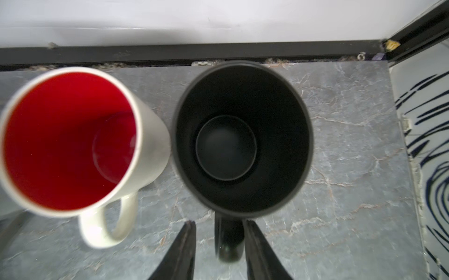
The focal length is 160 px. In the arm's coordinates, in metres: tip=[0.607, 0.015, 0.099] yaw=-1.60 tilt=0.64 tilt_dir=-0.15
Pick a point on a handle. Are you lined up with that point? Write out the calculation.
Handle: at (99, 238)
Going straight down, the gripper lands at: (220, 228)
Error right in the image ≈ -0.080 m
Error up in the image ≈ -0.011 m
Image right, in the arm's axes = (cos(yaw), sin(yaw)) = (cos(-1.60), sin(-1.60)) = (-0.029, -1.000)
Image up, in the arm's axes = (-sin(yaw), cos(yaw)) = (1.000, -0.029)
Move = error right × image right + error up × image up = -0.080 × (-0.029, -1.000) + (-0.011) × (1.000, -0.029) = (-0.009, 0.080) m
Goal = tip + move = (0.607, 0.015) + (-0.009, 0.080) = (0.598, 0.095) m
Length of the move = √((-0.009)² + 0.080²) = 0.081 m
Lined up (within 0.02 m)? 0.081 ≥ 0.02, so no
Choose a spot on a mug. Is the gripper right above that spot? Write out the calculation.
Mug: at (85, 140)
Going straight down, the gripper lands at: (220, 228)
Error right in the image ≈ -0.128 m
Error up in the image ≈ 0.056 m
Image right, in the arm's axes = (cos(yaw), sin(yaw)) = (cos(-1.60), sin(-1.60)) = (-0.029, -1.000)
Image up, in the arm's axes = (-sin(yaw), cos(yaw)) = (1.000, -0.029)
Move = error right × image right + error up × image up = -0.128 × (-0.029, -1.000) + 0.056 × (1.000, -0.029) = (0.060, 0.126) m
Goal = tip + move = (0.607, 0.015) + (0.060, 0.126) = (0.667, 0.141) m
Length of the move = √(0.060² + 0.126²) = 0.140 m
Lined up (within 0.02 m)? 0.140 ≥ 0.02, so no
